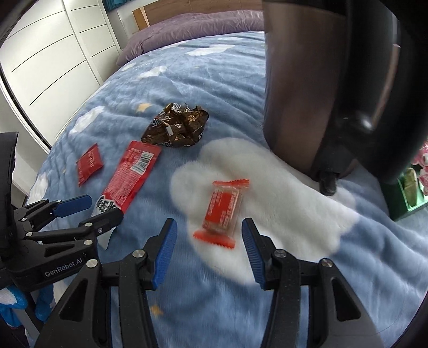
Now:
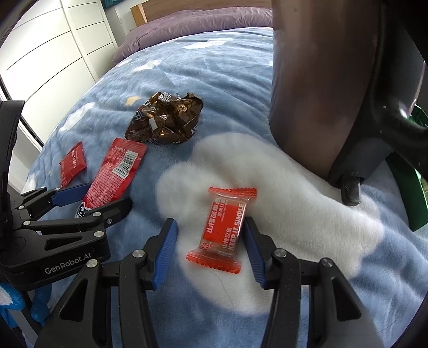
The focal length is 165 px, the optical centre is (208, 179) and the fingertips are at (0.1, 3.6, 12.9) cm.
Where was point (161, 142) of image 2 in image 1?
[174, 145]
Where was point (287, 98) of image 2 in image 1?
[277, 103]
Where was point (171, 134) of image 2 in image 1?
[183, 139]
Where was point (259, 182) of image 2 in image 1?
[252, 175]
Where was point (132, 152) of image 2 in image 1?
[147, 153]
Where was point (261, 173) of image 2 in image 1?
[254, 168]
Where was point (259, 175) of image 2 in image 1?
[253, 170]
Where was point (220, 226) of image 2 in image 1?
[217, 210]
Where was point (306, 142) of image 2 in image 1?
[291, 144]
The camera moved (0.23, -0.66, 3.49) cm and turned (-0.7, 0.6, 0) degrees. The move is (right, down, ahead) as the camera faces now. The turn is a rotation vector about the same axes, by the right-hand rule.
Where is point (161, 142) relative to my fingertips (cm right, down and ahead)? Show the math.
Same point in image 1: (174, 145)
Lens distortion: too large to triangulate
Depth ≈ 15.1 cm
Right of the camera ≈ -4.6 cm
Down from the camera ≈ -3.6 cm
Offset = (right, down, depth) - fingertips = (-4.6, -3.6, 15.1) - (0.1, 3.6, 12.9) = (-4.7, -7.2, 2.2) cm
Between the fingers? no
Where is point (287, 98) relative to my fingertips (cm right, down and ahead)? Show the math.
Same point in image 1: (277, 103)
Lens distortion: too large to triangulate
Depth ≈ 11.1 cm
Right of the camera ≈ 6.3 cm
Down from the camera ≈ -6.5 cm
Offset = (right, down, depth) - fingertips = (6.3, -6.5, 11.1) - (0.1, 3.6, 12.9) = (6.2, -10.1, -1.8) cm
Between the fingers? no
